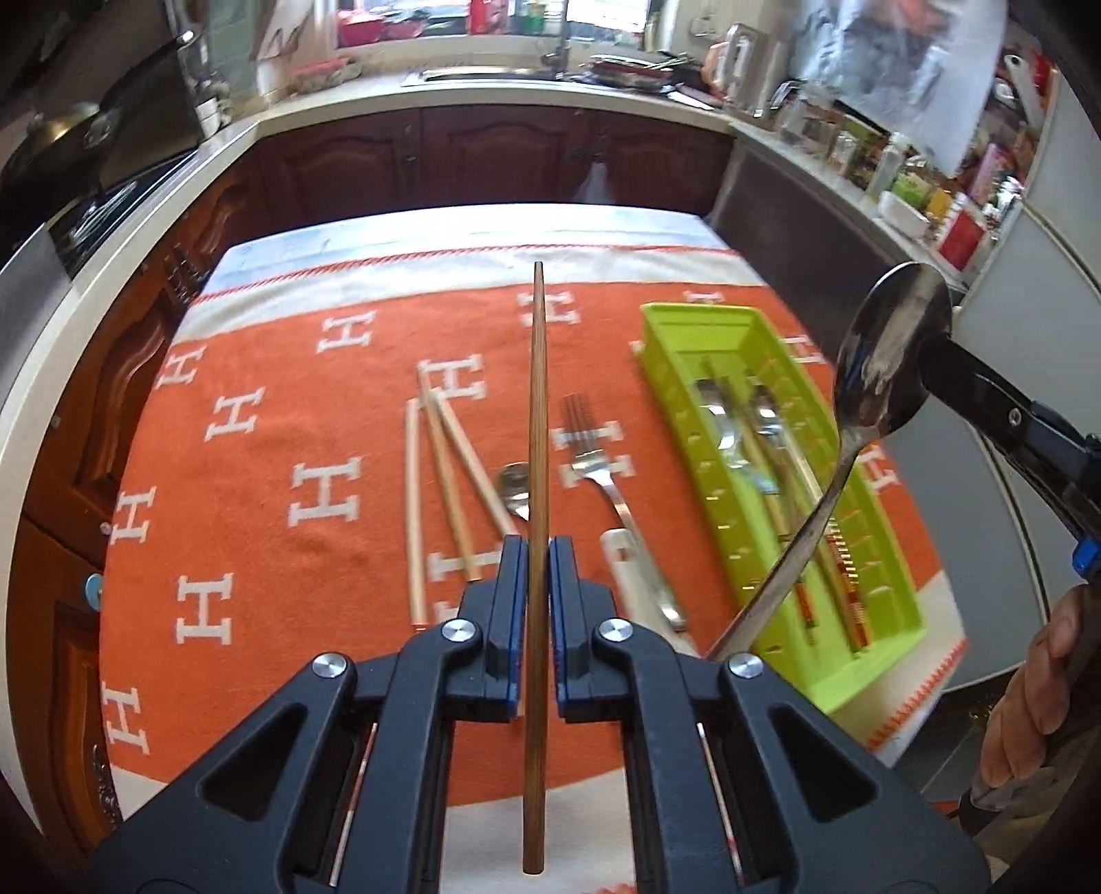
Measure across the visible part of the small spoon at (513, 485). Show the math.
Real size ≈ 3.0 cm
Endpoints: (513, 463), (513, 514)
Size in pixels = 514 − 463 = 51 px
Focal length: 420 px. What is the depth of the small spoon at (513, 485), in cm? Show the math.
Depth = focal length × real size / size in pixels = 420 × 3.0 / 51 = 24.7 cm
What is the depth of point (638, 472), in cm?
27.3
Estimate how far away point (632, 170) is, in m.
0.867
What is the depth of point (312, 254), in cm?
39.9
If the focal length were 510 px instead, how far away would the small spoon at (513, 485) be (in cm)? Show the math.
Depth = focal length × real size / size in pixels = 510 × 3.0 / 51 = 30.0 cm
